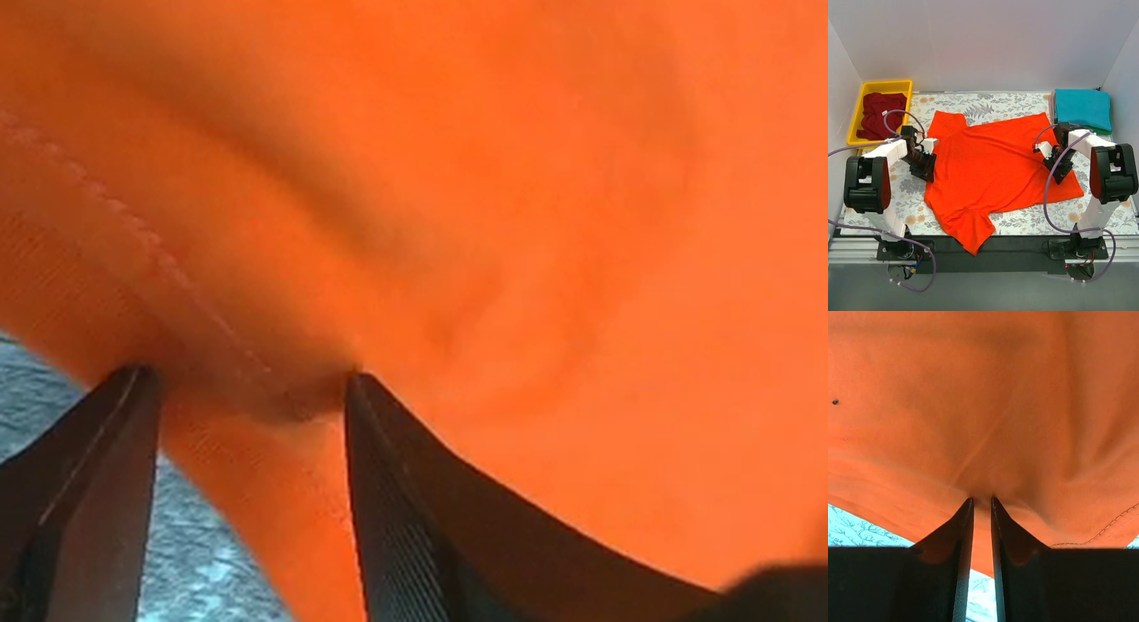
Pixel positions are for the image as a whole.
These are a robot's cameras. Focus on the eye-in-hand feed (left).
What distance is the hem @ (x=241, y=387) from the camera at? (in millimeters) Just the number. 150
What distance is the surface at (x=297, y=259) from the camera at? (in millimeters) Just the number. 141
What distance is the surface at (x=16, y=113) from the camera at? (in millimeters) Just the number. 114
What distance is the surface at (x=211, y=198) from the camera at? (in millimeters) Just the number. 129
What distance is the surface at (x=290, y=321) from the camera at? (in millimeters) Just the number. 144
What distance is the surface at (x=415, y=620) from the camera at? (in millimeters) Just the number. 75
